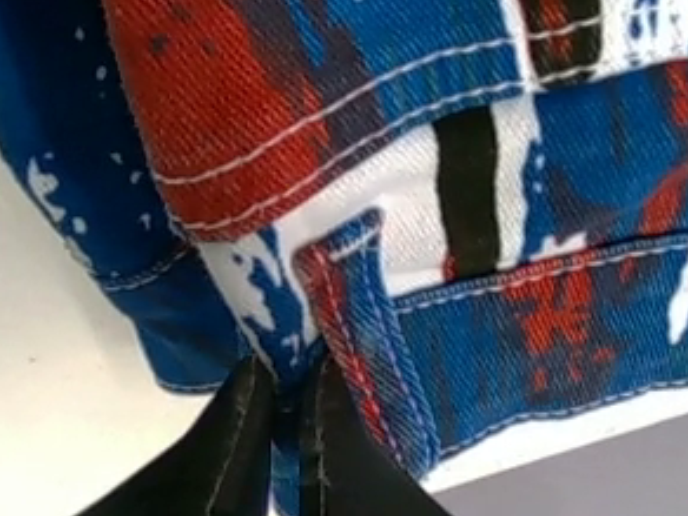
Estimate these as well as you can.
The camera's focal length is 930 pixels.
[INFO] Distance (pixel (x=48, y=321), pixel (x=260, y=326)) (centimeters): 8
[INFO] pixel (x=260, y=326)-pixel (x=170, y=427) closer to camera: pixel (x=260, y=326)
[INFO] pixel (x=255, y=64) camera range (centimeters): 12
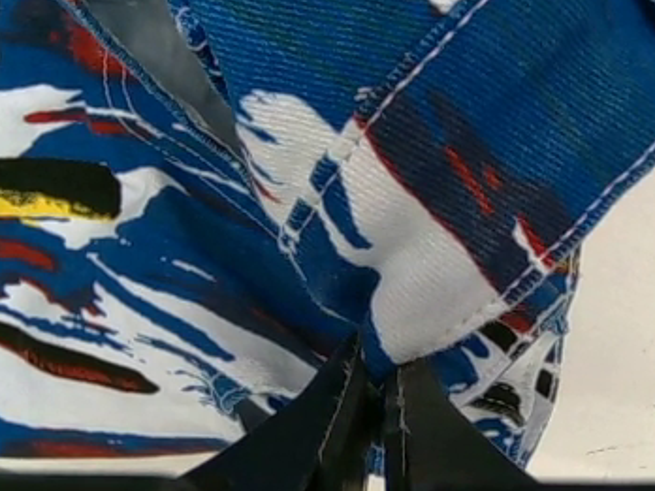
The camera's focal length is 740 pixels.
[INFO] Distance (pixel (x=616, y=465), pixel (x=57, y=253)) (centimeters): 23
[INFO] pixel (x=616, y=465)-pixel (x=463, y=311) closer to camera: pixel (x=463, y=311)
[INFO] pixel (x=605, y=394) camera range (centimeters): 29
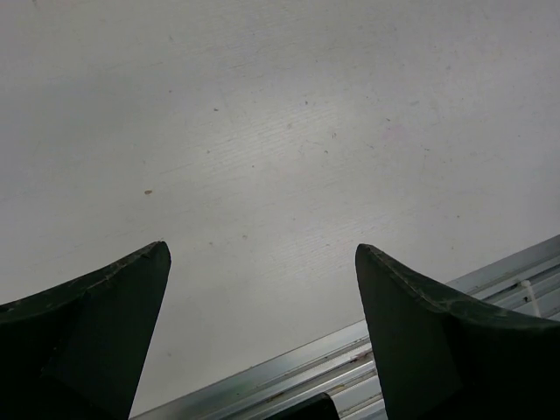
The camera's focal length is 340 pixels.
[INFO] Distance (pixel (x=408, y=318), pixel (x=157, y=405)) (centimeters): 34
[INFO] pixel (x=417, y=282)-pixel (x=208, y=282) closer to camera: pixel (x=417, y=282)
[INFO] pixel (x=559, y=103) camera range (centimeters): 42
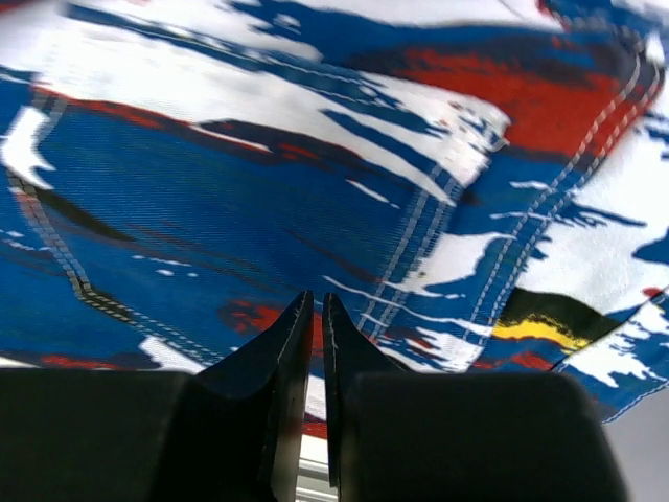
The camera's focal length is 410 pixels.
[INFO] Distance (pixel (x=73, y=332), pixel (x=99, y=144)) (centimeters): 11
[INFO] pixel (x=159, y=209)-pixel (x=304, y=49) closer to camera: pixel (x=304, y=49)
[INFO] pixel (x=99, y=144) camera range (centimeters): 15
